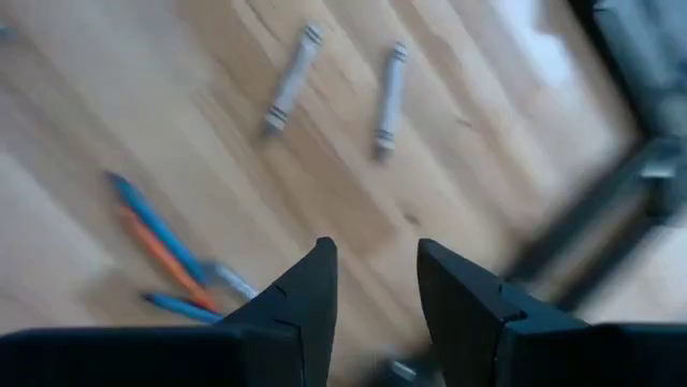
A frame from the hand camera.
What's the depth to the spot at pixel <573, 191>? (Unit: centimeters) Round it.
~32 centimeters.

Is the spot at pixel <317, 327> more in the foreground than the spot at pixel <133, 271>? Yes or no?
Yes.

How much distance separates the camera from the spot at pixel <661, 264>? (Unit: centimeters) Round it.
~33 centimeters.

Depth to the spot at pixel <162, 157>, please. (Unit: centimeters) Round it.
~23 centimeters.

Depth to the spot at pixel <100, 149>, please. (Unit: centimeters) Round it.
~22 centimeters.

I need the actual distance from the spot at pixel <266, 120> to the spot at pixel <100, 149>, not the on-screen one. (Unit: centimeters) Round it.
~11 centimeters.

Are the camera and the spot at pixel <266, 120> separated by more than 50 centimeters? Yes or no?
No.

